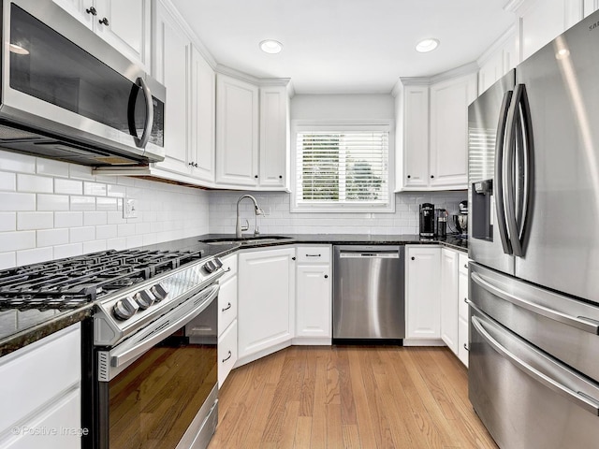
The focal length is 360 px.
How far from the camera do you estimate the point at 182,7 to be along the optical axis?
7.05 feet

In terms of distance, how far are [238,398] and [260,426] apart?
34 centimetres

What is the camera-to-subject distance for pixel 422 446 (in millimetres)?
1749

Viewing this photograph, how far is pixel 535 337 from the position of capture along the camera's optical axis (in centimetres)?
139

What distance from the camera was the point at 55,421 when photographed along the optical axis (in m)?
0.79

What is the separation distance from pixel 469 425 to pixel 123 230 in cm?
221

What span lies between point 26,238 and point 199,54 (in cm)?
177

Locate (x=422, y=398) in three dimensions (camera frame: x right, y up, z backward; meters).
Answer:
(0.76, -1.08, -2.20)

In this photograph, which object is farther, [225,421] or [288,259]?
[288,259]

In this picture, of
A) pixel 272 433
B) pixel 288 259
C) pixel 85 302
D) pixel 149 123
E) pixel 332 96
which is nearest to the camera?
pixel 85 302

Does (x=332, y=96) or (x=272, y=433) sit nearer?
(x=272, y=433)

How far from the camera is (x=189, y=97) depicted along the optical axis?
242 cm

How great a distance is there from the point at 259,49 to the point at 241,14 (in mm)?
446

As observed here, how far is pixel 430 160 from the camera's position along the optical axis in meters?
3.18

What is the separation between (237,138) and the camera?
3076mm

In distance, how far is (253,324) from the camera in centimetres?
266

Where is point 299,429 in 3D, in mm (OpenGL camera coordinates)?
(-2, -1093, -1897)

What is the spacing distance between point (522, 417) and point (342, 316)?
1.65m

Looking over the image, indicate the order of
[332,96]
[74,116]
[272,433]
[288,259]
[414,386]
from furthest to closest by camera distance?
[332,96] → [288,259] → [414,386] → [272,433] → [74,116]

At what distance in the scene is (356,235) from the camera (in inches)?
139

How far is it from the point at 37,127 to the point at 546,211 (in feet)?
5.63

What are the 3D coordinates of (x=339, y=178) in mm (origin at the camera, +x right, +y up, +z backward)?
(415, 484, -3725)

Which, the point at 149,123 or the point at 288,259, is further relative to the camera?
the point at 288,259
